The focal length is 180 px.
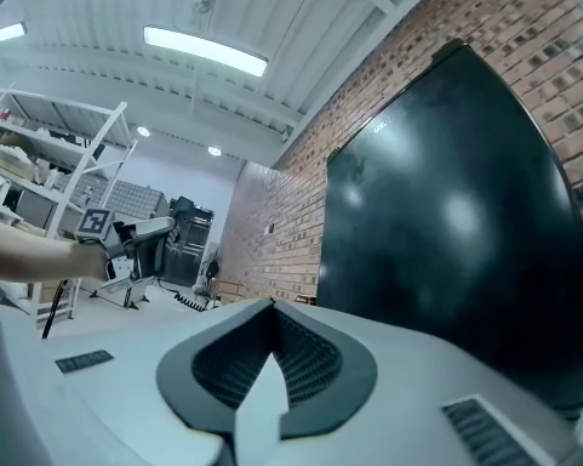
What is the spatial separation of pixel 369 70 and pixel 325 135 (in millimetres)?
578

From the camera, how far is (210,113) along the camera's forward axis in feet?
6.325

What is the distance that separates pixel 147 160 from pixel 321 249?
6.300 metres

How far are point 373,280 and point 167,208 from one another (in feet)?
11.518

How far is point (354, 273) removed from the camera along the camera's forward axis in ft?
0.987

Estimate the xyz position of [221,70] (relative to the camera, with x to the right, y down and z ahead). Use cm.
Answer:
(-76.5, -178.1, 148.5)

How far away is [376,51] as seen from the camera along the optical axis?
0.869m

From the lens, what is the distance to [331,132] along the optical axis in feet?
4.098

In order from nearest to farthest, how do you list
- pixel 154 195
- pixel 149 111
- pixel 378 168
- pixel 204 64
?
pixel 378 168 → pixel 204 64 → pixel 149 111 → pixel 154 195

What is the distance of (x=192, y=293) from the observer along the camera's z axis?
15.754 feet

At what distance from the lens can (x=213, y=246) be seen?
5.362 metres

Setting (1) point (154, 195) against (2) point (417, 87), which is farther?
(1) point (154, 195)

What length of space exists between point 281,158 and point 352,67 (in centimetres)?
132.2

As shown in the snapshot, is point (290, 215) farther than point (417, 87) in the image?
Yes

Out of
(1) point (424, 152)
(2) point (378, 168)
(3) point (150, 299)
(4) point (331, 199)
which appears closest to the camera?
(1) point (424, 152)

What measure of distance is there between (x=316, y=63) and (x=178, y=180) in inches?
199.29

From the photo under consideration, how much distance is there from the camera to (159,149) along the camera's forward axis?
14.751 feet

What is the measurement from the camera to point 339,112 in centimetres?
118.7

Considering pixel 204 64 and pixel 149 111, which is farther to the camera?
pixel 149 111

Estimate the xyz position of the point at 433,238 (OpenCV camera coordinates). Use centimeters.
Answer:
(16.6, 1.0, 18.8)

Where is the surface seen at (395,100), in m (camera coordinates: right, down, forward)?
(0.198, -0.239, 0.264)

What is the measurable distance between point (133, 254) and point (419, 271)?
45.6 centimetres

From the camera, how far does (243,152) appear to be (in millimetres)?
2331
